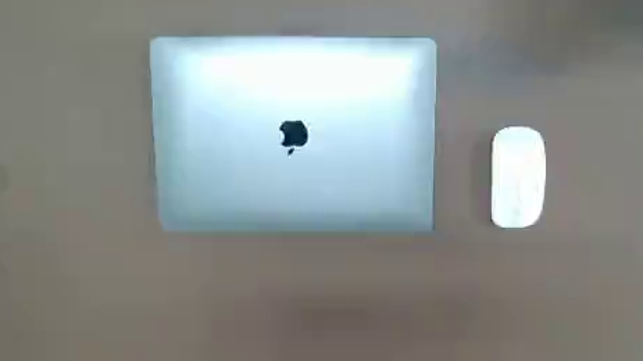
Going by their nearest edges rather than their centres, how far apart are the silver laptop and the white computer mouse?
0.062 m

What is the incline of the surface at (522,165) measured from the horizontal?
4°

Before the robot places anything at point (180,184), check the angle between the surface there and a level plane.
3°

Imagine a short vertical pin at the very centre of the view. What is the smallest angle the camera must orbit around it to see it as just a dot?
6°

